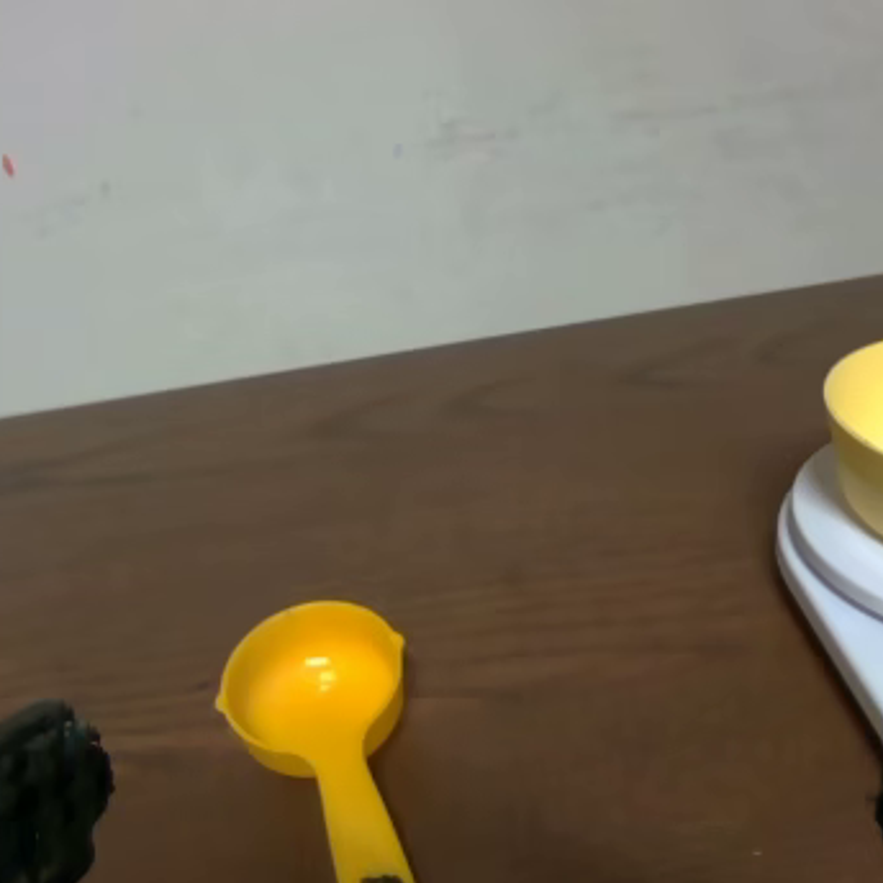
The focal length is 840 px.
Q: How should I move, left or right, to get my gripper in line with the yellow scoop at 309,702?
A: Left.
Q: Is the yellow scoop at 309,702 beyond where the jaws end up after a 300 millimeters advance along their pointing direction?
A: No.
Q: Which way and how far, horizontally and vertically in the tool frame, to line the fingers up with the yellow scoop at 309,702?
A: Left: 70 millimeters, then down: 143 millimeters.
